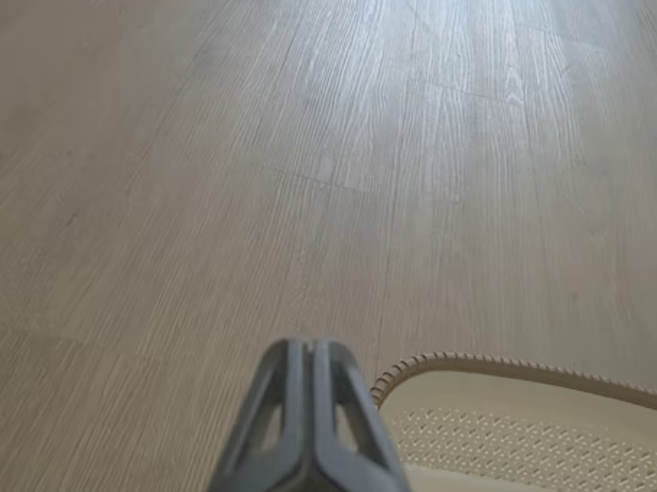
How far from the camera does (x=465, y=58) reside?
1.197 m

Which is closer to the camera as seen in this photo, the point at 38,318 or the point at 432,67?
the point at 38,318

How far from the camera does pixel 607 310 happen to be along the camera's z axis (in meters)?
0.787

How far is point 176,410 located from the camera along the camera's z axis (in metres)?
0.593

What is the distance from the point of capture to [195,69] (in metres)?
1.012

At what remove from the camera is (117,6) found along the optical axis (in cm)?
110.8

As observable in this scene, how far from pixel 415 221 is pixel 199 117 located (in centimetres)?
31.4

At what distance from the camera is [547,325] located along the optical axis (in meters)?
0.751

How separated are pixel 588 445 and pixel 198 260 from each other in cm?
41.3

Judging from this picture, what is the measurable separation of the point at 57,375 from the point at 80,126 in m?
0.377

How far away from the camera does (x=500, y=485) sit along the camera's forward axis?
52.7cm

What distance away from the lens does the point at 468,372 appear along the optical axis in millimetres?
483

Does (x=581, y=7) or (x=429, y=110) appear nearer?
(x=429, y=110)

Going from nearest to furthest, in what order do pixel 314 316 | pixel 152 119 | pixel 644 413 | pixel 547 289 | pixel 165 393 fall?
pixel 644 413, pixel 165 393, pixel 314 316, pixel 547 289, pixel 152 119

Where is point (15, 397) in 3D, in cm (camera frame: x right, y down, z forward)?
(-25.9, 12.6, 57.5)

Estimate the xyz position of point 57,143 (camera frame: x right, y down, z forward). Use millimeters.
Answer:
(-319, -120, 833)

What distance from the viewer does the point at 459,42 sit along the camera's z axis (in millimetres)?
1235

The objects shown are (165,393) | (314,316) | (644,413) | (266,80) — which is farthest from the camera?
(266,80)

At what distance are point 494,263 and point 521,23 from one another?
709mm

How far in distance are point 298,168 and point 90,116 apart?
0.266m

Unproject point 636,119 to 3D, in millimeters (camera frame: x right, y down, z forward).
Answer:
(498, -206, 1150)

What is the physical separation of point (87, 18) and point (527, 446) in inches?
35.08

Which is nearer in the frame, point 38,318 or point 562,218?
point 38,318
